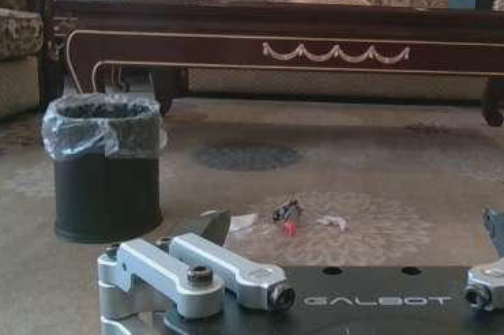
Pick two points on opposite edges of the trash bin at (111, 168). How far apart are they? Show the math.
Physical size ≈ 20.7 cm
Opposite edges: (55, 168), (158, 168)
Apparent size = 158 − 55 = 103 px
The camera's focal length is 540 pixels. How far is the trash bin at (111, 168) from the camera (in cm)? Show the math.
Distance = focal length × physical size ÷ apparent size = 540 × 20.7 ÷ 103 = 108.5 cm
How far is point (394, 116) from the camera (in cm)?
257.3
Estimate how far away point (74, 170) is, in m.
1.067
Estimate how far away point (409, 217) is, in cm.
129.6
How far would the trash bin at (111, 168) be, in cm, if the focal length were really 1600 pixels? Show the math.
Distance = focal length × physical size ÷ apparent size = 1600 × 20.7 ÷ 103 = 321.6 cm
